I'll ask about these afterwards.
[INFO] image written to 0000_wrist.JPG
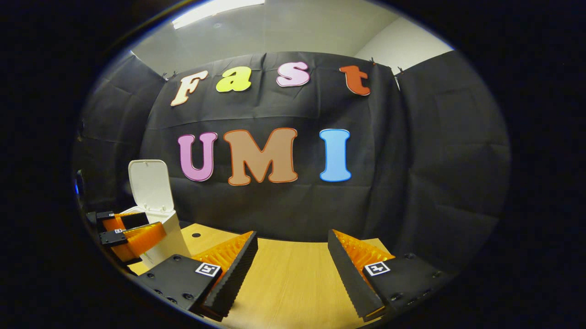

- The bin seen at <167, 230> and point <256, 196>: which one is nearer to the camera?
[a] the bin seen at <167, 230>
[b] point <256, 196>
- [a] the bin seen at <167, 230>
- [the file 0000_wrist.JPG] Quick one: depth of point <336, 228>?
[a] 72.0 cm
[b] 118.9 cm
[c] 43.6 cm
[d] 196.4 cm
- [a] 72.0 cm
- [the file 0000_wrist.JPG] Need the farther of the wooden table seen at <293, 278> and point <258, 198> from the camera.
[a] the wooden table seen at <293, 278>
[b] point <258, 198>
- [b] point <258, 198>
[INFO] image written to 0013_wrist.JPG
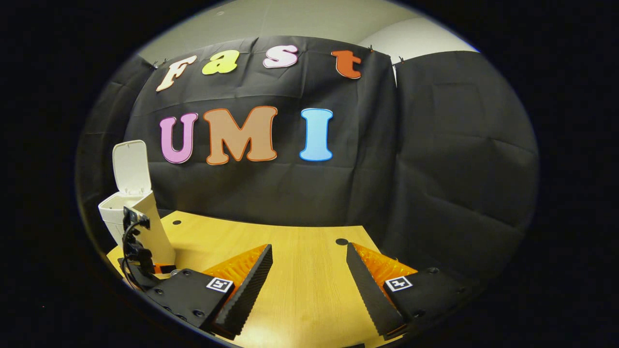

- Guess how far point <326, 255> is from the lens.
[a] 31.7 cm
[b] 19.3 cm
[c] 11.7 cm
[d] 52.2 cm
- [d] 52.2 cm
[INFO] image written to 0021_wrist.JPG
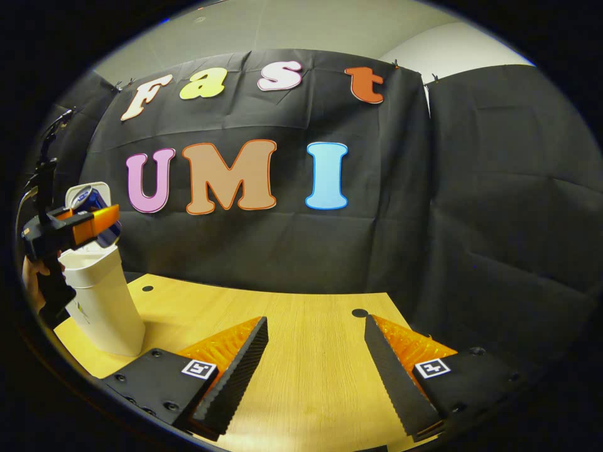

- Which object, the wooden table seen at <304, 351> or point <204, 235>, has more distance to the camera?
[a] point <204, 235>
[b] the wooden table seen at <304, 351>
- [a] point <204, 235>
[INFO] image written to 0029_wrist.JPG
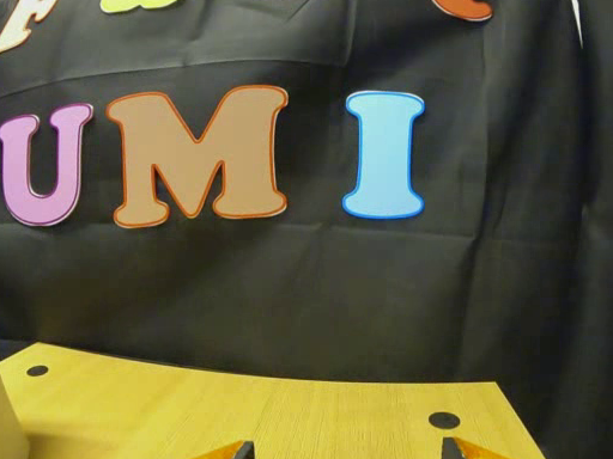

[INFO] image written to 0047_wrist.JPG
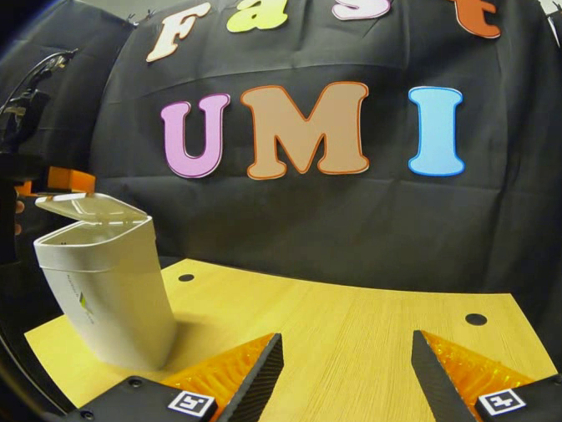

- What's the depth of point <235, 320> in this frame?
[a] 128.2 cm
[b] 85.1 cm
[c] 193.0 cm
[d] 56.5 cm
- [d] 56.5 cm
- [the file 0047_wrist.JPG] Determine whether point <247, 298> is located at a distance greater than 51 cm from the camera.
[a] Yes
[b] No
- [a] Yes
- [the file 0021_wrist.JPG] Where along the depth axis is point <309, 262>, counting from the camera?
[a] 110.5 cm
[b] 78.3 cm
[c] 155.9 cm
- [b] 78.3 cm
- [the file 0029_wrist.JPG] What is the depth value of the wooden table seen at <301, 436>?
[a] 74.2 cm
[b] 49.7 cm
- [b] 49.7 cm
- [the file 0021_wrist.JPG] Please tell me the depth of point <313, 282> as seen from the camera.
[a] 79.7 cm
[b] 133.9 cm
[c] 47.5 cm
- [a] 79.7 cm
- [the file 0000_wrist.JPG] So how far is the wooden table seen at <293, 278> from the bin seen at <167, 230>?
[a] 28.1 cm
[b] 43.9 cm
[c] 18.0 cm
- [b] 43.9 cm
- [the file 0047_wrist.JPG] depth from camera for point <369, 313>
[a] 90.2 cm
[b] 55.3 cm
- [b] 55.3 cm
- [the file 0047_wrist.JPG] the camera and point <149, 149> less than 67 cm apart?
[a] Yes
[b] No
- [b] No
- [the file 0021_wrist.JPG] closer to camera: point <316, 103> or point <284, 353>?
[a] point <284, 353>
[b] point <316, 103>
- [a] point <284, 353>
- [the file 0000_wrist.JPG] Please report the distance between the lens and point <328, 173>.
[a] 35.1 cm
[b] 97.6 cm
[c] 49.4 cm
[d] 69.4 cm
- [d] 69.4 cm
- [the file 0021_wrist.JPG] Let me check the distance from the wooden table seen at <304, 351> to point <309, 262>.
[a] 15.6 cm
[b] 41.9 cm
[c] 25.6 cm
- [b] 41.9 cm
